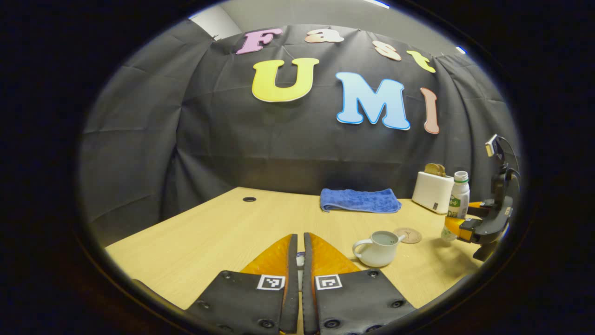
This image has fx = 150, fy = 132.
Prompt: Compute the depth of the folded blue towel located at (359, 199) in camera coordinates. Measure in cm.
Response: 57.4

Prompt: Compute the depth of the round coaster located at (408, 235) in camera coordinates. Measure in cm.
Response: 31.6

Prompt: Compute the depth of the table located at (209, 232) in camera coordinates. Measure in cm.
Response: 32.1

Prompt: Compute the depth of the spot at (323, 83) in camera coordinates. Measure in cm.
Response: 62.5

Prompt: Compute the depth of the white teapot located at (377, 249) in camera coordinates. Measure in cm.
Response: 22.1

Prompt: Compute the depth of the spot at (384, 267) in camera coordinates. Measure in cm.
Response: 21.4

